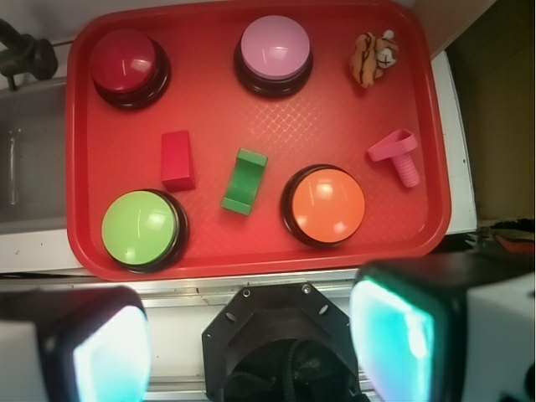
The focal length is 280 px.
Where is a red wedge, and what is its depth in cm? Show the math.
Position in the image: (177, 158)
Endpoints: (172, 132), (179, 191)
Size in the image = sqrt((179 - 172)**2 + (191 - 132)**2) = 59 px
Physical size ~ 6.4 cm
Distance from the camera = focal length * physical size / size in the image = 280 * 6.4 / 59 = 30.4 cm
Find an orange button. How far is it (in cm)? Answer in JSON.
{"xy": [325, 201], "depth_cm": 26.7}
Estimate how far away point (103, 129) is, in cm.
31.1
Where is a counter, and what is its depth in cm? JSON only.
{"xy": [251, 281], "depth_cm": 29.6}
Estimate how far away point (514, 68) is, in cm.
24.7
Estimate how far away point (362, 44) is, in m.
0.293
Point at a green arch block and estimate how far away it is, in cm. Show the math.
Position in the image: (244, 182)
Endpoints: (235, 211), (254, 152)
Size in the image = sqrt((254 - 235)**2 + (211 - 152)**2) = 62 px
Physical size ~ 6.4 cm
Distance from the camera = focal length * physical size / size in the image = 280 * 6.4 / 62 = 28.9 cm
